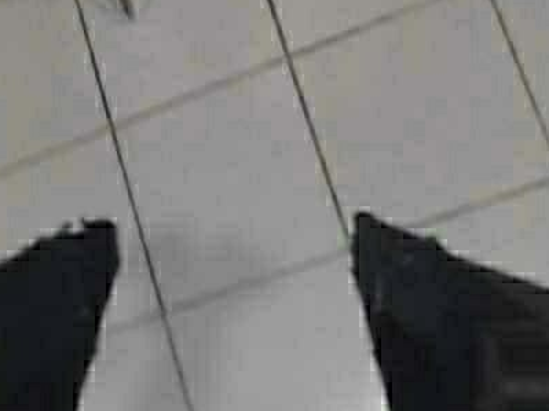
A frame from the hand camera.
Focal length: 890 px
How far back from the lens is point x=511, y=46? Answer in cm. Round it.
Around 114cm.
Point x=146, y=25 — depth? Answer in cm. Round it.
Around 129cm.
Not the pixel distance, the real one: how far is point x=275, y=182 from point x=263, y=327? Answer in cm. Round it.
Around 20cm.
